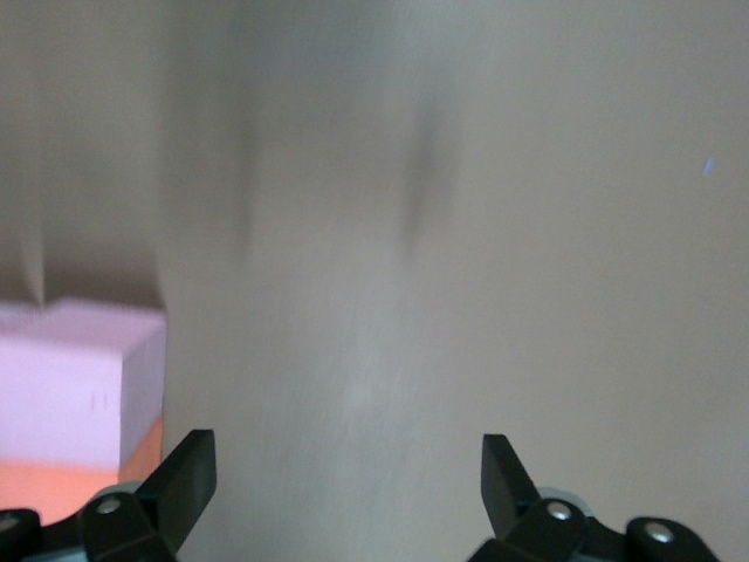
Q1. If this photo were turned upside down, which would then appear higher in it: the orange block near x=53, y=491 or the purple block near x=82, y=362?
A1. The orange block.

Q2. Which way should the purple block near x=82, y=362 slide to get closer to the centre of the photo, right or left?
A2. Right.

